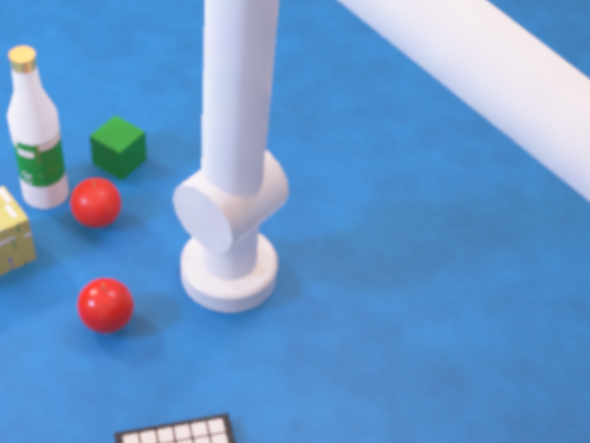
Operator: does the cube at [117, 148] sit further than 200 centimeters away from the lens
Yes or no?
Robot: No
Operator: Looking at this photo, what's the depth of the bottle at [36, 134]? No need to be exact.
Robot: 124 centimeters
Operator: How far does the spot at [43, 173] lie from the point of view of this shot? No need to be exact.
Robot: 129 centimeters
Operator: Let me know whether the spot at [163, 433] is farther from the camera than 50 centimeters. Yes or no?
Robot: Yes
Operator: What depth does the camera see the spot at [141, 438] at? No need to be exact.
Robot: 109 centimeters
